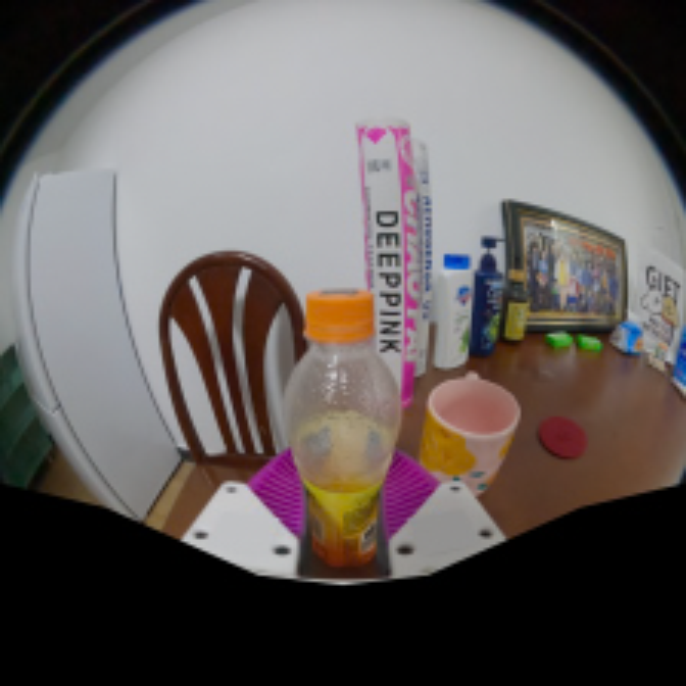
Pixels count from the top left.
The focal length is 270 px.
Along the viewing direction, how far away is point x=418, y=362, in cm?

The depth is 45.1 cm.

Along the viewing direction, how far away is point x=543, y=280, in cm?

The depth is 56.6 cm.

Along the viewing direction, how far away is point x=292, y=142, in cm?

The depth is 55.6 cm.

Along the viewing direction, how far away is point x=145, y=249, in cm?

The depth is 69.3 cm.

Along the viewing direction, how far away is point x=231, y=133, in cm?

The depth is 53.9 cm.

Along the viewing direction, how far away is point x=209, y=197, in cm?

The depth is 62.5 cm.

